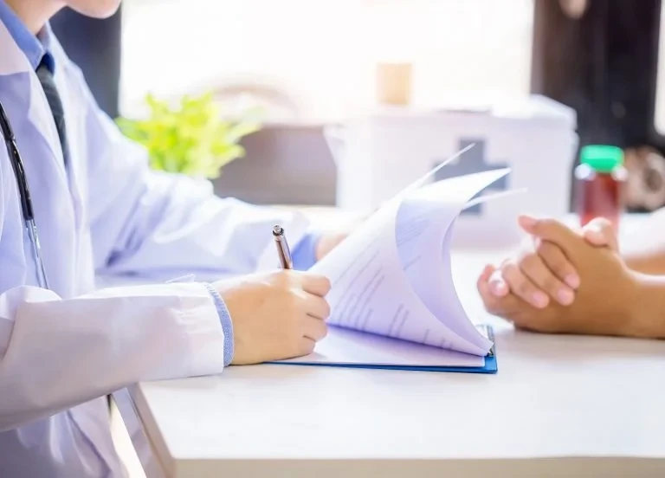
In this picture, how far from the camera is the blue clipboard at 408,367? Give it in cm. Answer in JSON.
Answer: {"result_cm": 144.3}
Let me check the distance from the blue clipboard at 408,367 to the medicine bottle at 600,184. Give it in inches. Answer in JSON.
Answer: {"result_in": 29.5}
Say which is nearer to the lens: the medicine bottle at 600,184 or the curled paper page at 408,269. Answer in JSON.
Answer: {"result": "curled paper page"}
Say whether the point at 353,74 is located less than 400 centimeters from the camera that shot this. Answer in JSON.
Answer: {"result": true}
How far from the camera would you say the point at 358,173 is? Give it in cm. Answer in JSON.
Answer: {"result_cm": 226.0}
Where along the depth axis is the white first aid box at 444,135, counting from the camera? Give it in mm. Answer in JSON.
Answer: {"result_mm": 2202}
